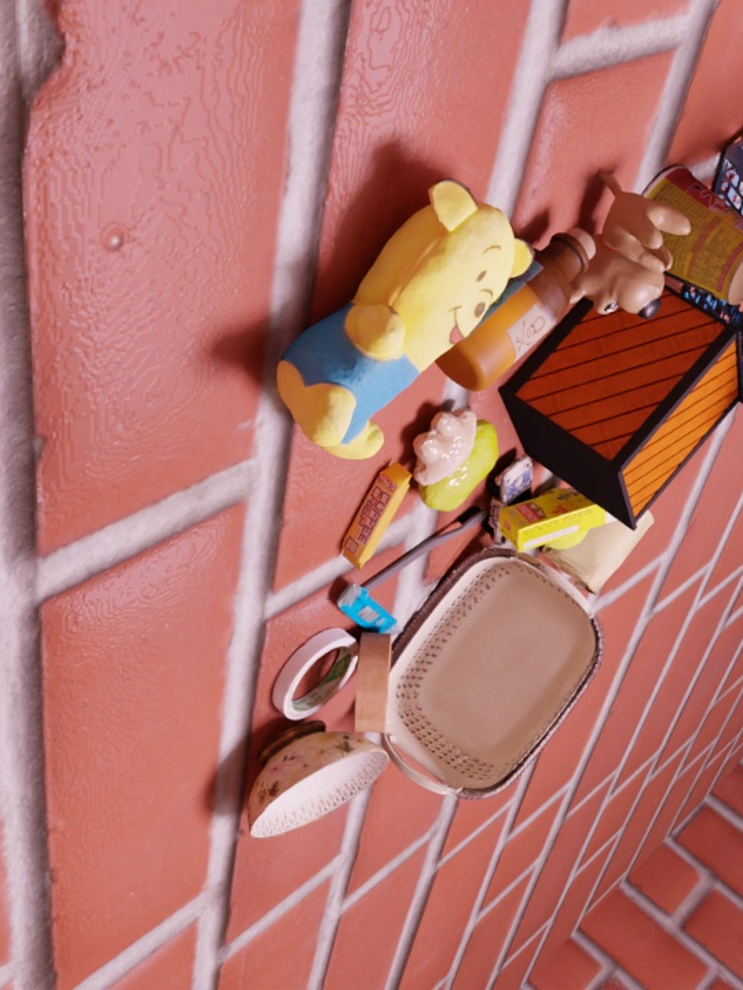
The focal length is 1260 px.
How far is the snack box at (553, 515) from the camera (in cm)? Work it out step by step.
Opposite edges: (506, 541), (600, 506)
Real size: about 9.9 cm
Size in the image = sqrt((600 - 506)^2 + (541 - 506)^2) = 100 px
Distance = focal length * real size / size in the image = 1260 * 9.9 / 100 = 124.7 cm
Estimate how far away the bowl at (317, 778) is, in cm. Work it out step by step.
Opposite edges: (250, 835), (386, 753)
Real size: about 15.0 cm
Size in the image = sqrt((386 - 250)^2 + (835 - 753)^2) = 159 px
Distance = focal length * real size / size in the image = 1260 * 15.0 / 159 = 118.9 cm
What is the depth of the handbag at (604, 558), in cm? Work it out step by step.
Opposite edges: (649, 512), (586, 592)
Real size: about 11.8 cm
Size in the image = sqrt((649 - 586)^2 + (592 - 512)^2) = 102 px
Distance = focal length * real size / size in the image = 1260 * 11.8 / 102 = 145.8 cm
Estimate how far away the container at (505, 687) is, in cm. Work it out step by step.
Opposite edges: (560, 574), (406, 774)
Real size: about 26.1 cm
Size in the image = sqrt((560 - 406)^2 + (774 - 574)^2) = 252 px
Distance = focal length * real size / size in the image = 1260 * 26.1 / 252 = 130.5 cm
